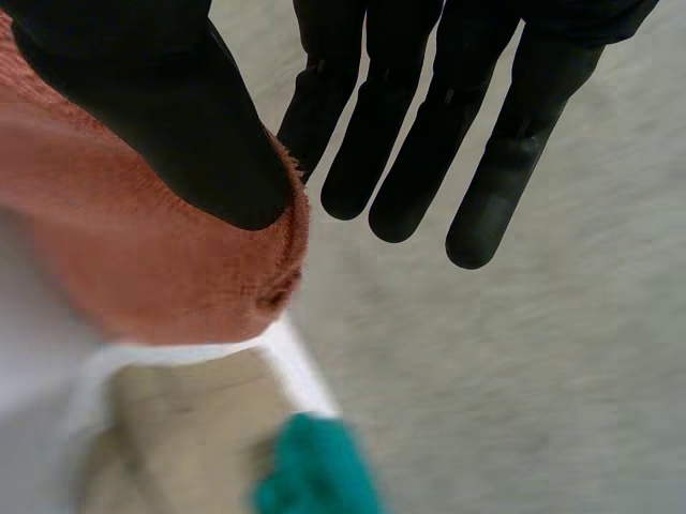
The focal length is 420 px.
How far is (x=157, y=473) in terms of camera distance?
307 mm

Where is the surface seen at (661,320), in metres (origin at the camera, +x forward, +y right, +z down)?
(0.558, 0.431, 0.090)

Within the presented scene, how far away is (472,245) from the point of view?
0.115 metres

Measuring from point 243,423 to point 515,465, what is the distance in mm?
482

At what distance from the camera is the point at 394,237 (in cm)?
13.3

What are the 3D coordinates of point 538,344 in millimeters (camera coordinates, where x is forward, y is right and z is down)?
(615, 292, 133)

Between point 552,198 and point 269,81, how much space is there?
0.474 m

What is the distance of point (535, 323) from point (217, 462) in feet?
1.580

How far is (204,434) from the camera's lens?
0.340 metres

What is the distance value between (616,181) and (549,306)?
19.1cm

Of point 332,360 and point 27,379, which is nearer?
point 27,379

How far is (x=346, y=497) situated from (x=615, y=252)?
492 mm

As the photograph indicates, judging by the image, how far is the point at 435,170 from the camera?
0.420 feet

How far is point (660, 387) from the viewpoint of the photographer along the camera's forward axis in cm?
56.9

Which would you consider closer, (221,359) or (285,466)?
(285,466)

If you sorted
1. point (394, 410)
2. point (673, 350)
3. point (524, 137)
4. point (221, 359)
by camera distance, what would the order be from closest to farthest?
point (524, 137) < point (221, 359) < point (673, 350) < point (394, 410)

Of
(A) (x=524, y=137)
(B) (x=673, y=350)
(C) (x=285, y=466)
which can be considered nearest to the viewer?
(A) (x=524, y=137)

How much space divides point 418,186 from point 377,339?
0.591 m

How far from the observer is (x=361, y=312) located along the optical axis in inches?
27.45

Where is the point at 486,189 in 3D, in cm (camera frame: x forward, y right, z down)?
(11.5, 4.0, -1.8)

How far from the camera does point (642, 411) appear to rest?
1.907 feet

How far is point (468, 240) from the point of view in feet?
0.379

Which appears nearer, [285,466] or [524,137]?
[524,137]
